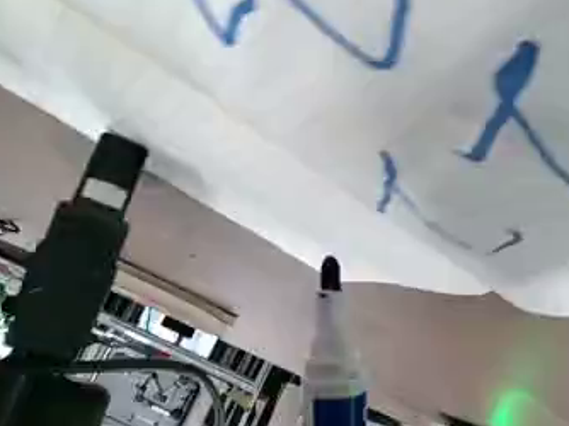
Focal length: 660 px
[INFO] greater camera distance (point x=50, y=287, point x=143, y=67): point x=50, y=287
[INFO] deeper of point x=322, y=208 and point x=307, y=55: point x=322, y=208
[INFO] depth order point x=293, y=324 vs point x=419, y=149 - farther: point x=293, y=324
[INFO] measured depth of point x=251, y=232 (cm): 38.6
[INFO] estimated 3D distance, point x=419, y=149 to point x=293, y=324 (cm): 54.6
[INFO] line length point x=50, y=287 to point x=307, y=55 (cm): 15.8
